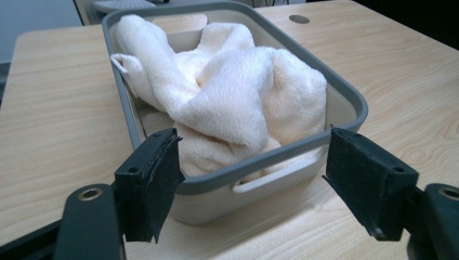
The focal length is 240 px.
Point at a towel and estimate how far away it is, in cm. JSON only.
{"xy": [239, 94], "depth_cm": 17.7}
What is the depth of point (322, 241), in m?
0.204
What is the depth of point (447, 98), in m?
0.371
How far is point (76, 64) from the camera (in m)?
0.355
